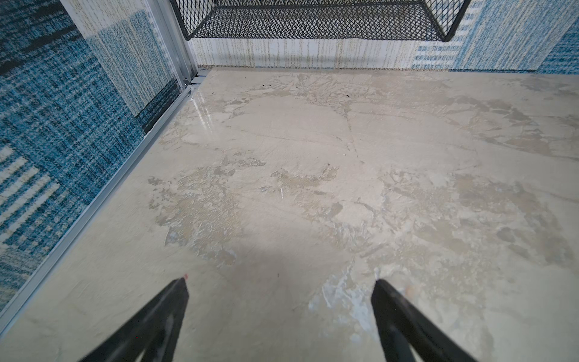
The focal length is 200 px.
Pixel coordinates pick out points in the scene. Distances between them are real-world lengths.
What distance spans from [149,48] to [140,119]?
0.118 m

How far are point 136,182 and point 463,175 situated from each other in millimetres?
356

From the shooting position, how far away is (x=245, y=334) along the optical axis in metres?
0.141

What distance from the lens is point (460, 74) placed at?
1.079ft

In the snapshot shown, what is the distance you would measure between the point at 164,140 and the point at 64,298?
0.179 meters

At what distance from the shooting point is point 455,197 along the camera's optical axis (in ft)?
0.640

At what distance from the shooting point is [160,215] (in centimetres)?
20.5

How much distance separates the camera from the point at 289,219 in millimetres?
193

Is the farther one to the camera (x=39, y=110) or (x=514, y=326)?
(x=39, y=110)

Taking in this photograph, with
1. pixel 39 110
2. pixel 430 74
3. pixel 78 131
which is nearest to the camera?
pixel 39 110

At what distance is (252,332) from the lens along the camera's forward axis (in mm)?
142

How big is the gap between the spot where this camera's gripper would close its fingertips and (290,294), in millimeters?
70

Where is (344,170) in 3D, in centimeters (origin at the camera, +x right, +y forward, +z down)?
(7.3, 22.5, -0.5)

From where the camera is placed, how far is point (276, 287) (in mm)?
158

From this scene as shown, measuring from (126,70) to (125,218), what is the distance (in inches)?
9.39

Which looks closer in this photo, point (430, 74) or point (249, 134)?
point (249, 134)

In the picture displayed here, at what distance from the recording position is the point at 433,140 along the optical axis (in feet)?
0.799

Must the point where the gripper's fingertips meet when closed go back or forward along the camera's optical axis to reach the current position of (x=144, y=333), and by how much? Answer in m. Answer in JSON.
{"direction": "back", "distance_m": 0.027}

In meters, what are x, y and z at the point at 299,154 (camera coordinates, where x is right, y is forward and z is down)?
(0.025, 0.245, -0.024)

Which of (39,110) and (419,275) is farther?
(39,110)

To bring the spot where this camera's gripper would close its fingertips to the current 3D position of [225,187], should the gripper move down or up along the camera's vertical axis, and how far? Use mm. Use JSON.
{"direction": "up", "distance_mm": 39}

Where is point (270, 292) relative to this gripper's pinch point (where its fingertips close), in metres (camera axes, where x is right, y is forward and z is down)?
(-0.006, 0.062, 0.034)

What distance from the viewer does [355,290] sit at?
6.03 inches

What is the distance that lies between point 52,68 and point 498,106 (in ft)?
1.822

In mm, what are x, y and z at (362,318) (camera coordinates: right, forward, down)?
(59, 143, 94)

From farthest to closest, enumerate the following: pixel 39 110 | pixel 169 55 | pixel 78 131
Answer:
pixel 169 55 > pixel 78 131 > pixel 39 110
